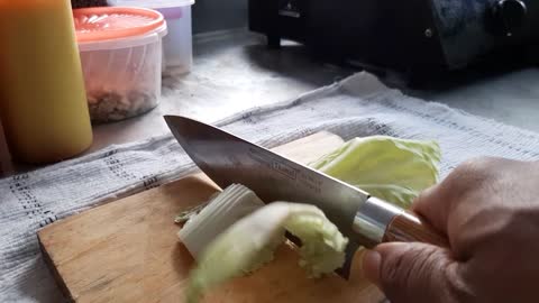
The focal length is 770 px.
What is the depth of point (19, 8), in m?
0.682
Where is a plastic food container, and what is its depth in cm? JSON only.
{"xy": [120, 60], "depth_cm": 84.7}
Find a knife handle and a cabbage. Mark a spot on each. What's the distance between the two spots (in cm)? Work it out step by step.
Knife handle: at (392, 226), depth: about 55.9 cm
Cabbage: at (384, 166), depth: about 68.7 cm
Gap in the image plane: about 4.3 cm
Depth gap = 68.7 - 55.9 = 12.8 cm
Straight-line distance = sqrt(gap in the image plane^2 + depth gap^2) = sqrt(4.3^2 + 12.8^2) = 13.5 cm
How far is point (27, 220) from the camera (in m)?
0.676
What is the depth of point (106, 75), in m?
0.847
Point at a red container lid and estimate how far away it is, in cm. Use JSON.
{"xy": [115, 23], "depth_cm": 88.4}
